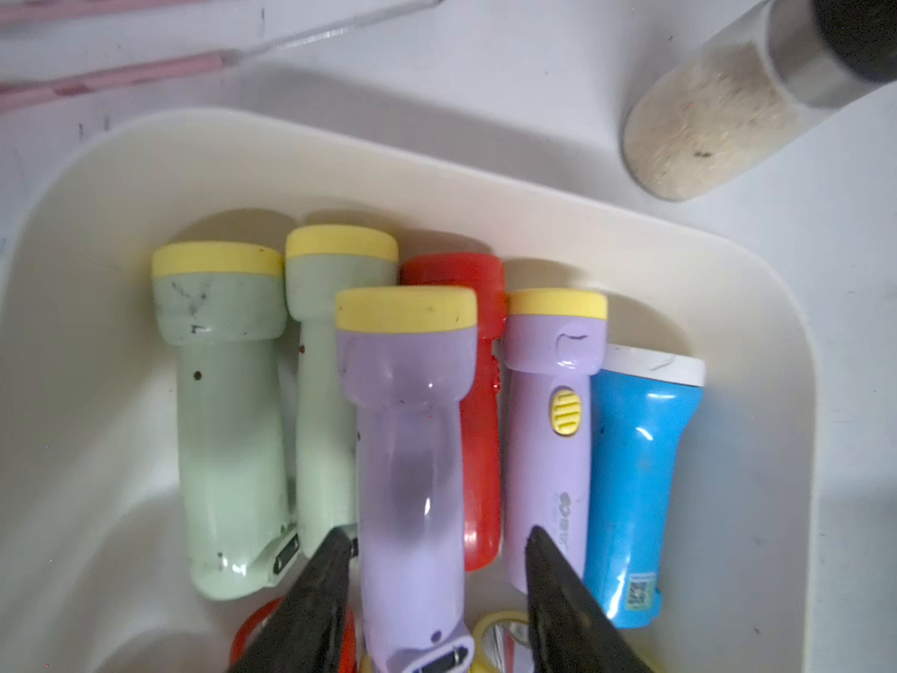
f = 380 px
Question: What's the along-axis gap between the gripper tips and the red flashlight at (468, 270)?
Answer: Estimated 3.2 inches.

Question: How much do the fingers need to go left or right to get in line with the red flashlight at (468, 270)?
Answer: Estimate: 0.5 inches right.

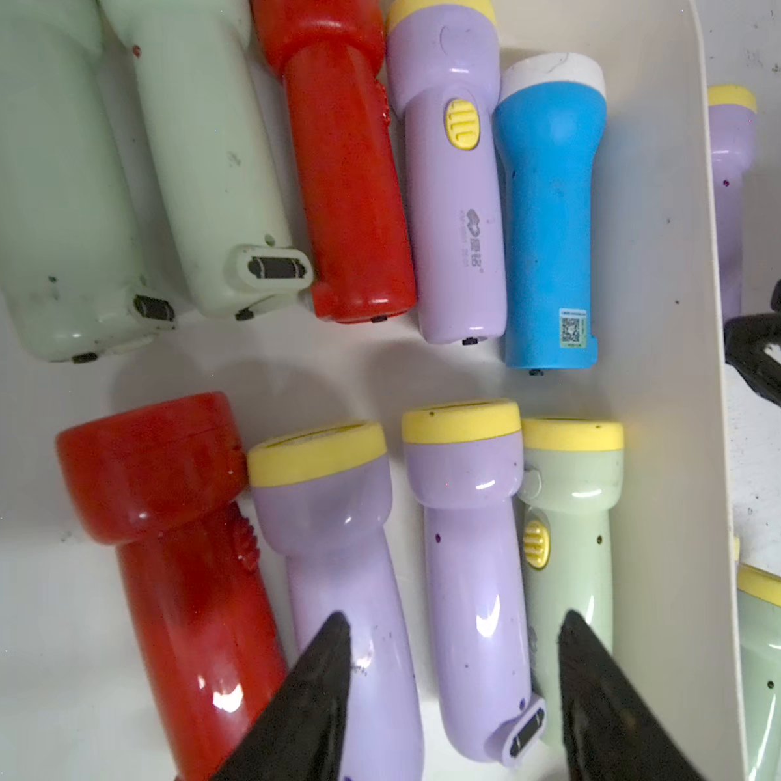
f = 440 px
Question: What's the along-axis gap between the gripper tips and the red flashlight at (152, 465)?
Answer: Estimated 1.4 inches.

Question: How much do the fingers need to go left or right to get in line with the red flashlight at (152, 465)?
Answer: Estimate: 3.2 inches left.

